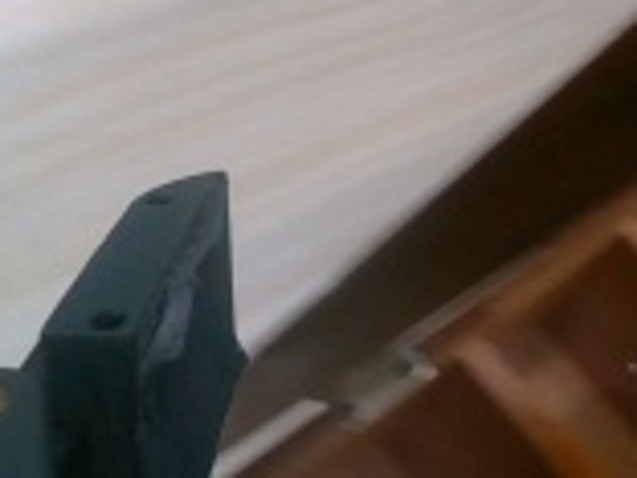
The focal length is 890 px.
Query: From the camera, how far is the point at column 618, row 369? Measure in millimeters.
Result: about 241 millimeters
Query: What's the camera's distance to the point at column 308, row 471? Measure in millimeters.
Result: about 205 millimeters
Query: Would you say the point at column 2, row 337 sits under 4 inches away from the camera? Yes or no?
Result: no
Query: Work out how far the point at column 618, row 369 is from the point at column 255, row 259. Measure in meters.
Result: about 0.103 meters
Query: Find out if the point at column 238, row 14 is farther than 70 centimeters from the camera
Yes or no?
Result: no
